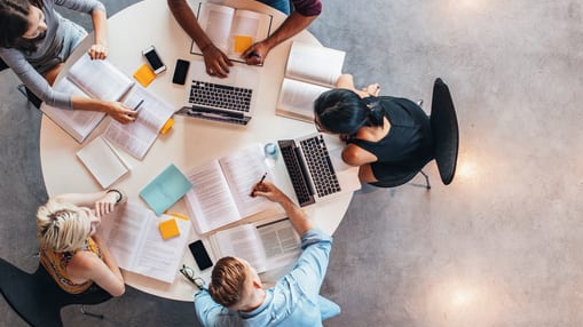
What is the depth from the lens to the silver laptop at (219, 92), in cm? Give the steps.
Opposite edges: (185, 85), (256, 97)
True span across the line of sight ≈ 31.7 cm
Span in pixels = √((256 - 185)² + (97 - 85)²) = 72 px
Focal length ≈ 560 px
Distance from the camera = focal length × true span / span in pixels = 560 × 31.7 / 72 = 246.6 cm
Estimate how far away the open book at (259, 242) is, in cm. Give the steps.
Opposite edges: (215, 258), (298, 237)
True span across the line of sight ≈ 36.7 cm
Span in pixels = √((298 - 215)² + (258 - 237)²) = 86 px
Distance from the camera = focal length × true span / span in pixels = 560 × 36.7 / 86 = 239.0 cm
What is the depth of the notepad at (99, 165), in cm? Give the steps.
Opposite edges: (87, 143), (117, 182)
True span across the line of sight ≈ 21.1 cm
Span in pixels = √((117 - 87)² + (182 - 143)²) = 49 px
Distance from the camera = focal length × true span / span in pixels = 560 × 21.1 / 49 = 241.1 cm
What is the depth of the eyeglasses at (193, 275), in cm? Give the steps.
Opposite edges: (181, 266), (206, 289)
True span across the line of sight ≈ 14.3 cm
Span in pixels = √((206 - 181)² + (289 - 266)²) = 34 px
Distance from the camera = focal length × true span / span in pixels = 560 × 14.3 / 34 = 235.5 cm
